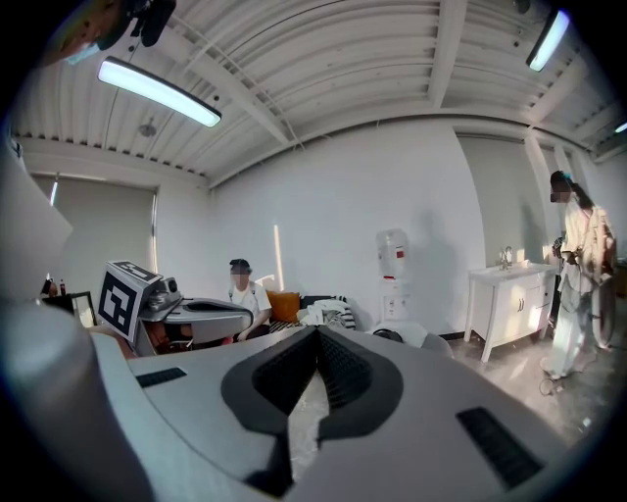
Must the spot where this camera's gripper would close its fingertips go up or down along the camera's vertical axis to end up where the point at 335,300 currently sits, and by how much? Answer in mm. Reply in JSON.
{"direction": "down", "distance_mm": 446}

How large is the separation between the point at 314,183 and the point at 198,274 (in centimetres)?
240.7

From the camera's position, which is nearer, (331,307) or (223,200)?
(331,307)

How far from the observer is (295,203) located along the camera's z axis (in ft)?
6.068

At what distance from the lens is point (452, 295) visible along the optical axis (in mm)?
1187

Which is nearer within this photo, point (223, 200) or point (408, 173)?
point (408, 173)

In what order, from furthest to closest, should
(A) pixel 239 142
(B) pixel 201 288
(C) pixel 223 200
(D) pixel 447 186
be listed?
(C) pixel 223 200, (B) pixel 201 288, (A) pixel 239 142, (D) pixel 447 186

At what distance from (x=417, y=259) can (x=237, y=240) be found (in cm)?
251.6

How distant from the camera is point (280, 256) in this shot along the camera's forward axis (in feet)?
6.354

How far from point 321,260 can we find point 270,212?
1003 millimetres

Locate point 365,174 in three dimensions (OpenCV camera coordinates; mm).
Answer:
(548, -880, 1514)

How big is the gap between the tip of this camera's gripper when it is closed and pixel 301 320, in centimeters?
152.0

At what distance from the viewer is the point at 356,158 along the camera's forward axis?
5.068ft

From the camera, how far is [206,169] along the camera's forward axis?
6.634 feet

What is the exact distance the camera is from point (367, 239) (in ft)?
5.033

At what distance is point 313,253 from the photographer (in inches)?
69.48

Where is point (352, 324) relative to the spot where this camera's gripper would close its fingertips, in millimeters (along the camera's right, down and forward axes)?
(353, 668, 1260)

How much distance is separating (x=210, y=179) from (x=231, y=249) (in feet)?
4.821

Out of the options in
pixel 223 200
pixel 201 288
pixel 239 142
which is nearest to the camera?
pixel 239 142

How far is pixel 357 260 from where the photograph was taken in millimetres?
1579

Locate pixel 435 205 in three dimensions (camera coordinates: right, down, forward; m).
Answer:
(1.219, -0.479, 1.250)

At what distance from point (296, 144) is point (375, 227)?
1.532 meters

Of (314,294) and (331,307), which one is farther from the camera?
(314,294)

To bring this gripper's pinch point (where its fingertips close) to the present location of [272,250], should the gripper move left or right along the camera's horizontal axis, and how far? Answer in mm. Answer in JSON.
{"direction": "left", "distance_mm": 608}

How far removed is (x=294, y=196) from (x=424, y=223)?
61.57 inches

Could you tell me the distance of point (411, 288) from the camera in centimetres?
110.7

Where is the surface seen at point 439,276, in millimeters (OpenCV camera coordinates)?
(1248, 258, 1249)
